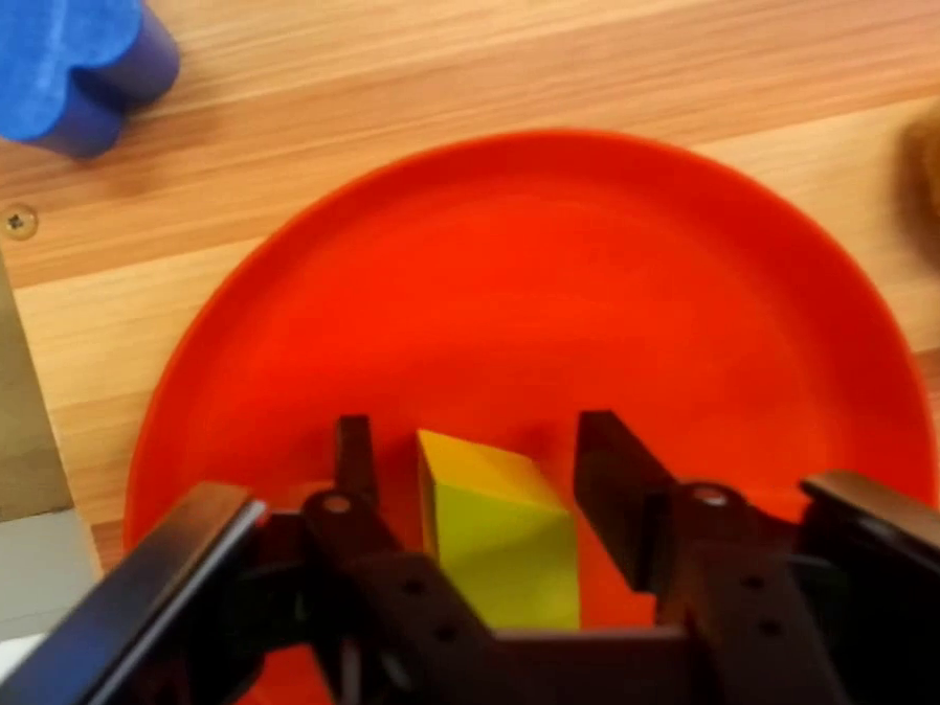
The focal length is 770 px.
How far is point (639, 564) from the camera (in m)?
0.137
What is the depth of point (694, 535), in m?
0.113
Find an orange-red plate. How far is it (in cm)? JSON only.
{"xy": [523, 260], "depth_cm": 17.8}
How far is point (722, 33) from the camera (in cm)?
17.3
